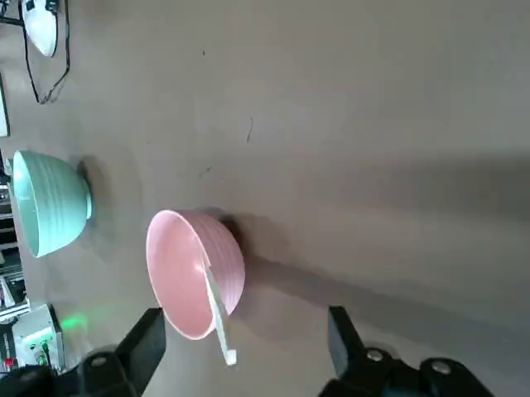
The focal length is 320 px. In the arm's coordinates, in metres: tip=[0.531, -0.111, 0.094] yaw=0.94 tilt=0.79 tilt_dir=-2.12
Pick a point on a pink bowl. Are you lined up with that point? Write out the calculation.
Pink bowl: at (186, 240)
Going straight down, the gripper lands at: (353, 260)
Gap right in the image ≈ -0.180 m
Gap up in the image ≈ -0.019 m, after correcting for the viewing angle (in raw pixels, the point is above the landing spot)
Image right, in the arm's axes = (cos(yaw), sin(yaw)) = (cos(0.94), sin(0.94)) = (0.590, 0.808)
Image up, in the arm's axes = (-sin(yaw), cos(yaw)) = (-0.808, 0.590)
Move = gap right × image right + gap up × image up = -0.180 × (0.590, 0.808) + (-0.019) × (-0.808, 0.590) = (-0.091, -0.157) m
New position = tip + move = (0.531, -0.111) + (-0.091, -0.157) = (0.440, -0.268) m
Distance to move = √((-0.091)² + (-0.157)²) = 0.181 m
Lined up (within 0.02 m)? 0.181 ≥ 0.02, so no
